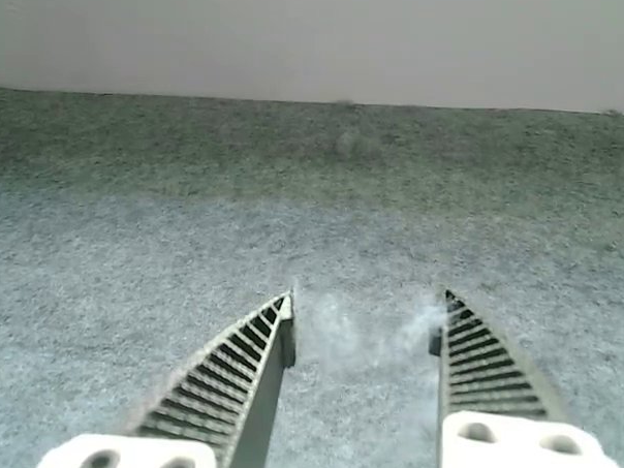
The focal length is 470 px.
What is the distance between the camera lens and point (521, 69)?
41.1 centimetres

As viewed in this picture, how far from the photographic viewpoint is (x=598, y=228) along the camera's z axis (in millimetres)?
308

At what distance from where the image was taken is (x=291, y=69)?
439 millimetres

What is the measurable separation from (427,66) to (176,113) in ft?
0.774

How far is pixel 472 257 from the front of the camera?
290 mm

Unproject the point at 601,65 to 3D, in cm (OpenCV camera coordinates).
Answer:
(25.1, -14.6, 40.0)

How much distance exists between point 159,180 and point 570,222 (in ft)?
0.978

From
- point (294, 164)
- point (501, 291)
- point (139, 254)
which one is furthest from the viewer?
point (294, 164)

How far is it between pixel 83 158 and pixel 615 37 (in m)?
0.453

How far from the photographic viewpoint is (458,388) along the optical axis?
0.092 metres

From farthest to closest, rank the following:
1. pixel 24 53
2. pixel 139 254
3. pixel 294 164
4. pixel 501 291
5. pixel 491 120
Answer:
pixel 24 53
pixel 491 120
pixel 294 164
pixel 139 254
pixel 501 291

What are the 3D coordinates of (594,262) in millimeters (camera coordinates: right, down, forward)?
(173, 18, 285)

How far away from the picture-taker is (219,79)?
1.490 ft

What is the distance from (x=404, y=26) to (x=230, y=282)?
0.896 feet

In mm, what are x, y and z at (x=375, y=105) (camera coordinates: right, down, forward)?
(61, -123, 447)

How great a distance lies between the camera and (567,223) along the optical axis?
313mm

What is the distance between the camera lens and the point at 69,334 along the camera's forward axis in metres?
0.254

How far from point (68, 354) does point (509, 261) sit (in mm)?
255

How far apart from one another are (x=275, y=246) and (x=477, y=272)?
0.416ft

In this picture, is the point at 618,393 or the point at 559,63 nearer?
the point at 618,393

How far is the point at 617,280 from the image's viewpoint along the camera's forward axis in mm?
274

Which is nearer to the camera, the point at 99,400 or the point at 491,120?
the point at 99,400

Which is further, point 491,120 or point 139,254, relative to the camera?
point 491,120
